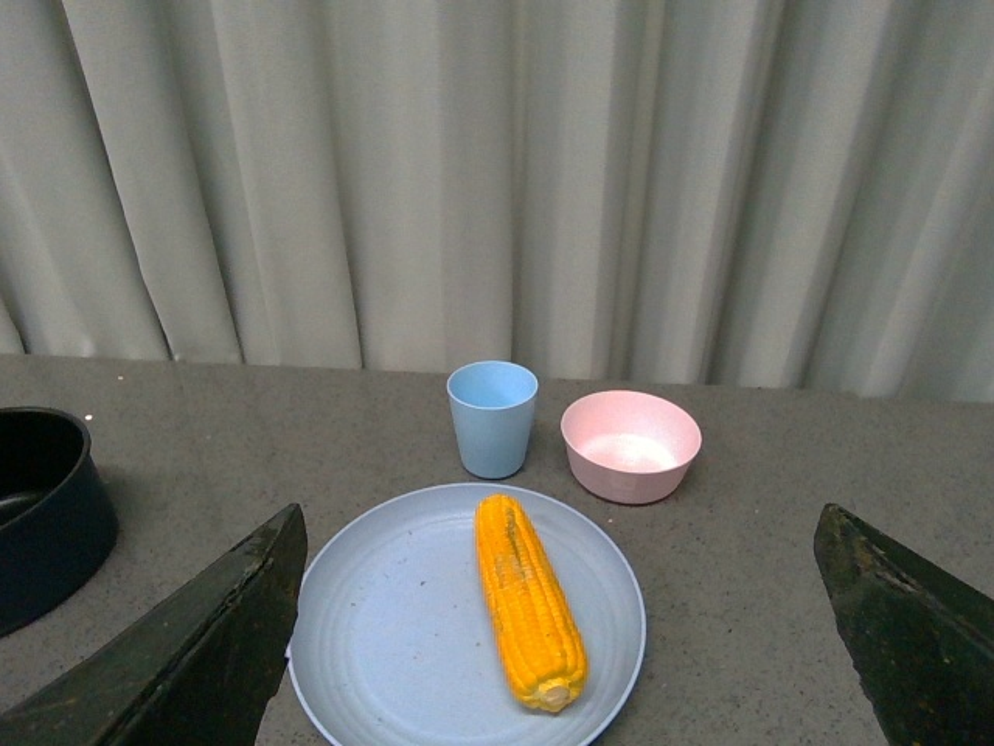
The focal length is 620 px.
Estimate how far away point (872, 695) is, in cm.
8.7
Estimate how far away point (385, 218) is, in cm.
63.4
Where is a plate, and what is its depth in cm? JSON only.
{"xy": [395, 664], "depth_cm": 38.9}
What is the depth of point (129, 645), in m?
0.068
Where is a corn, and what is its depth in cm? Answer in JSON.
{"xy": [539, 644], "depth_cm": 34.6}
